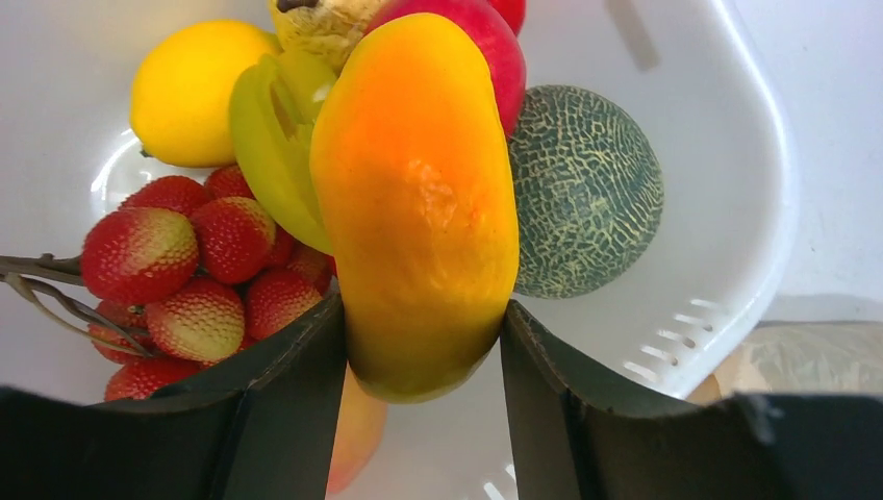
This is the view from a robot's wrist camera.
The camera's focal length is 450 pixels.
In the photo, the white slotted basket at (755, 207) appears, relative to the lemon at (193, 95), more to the right.
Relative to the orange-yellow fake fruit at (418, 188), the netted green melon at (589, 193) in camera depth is farther.
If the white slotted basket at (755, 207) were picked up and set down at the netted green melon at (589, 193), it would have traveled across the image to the left.
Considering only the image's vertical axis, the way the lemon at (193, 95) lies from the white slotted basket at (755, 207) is up.
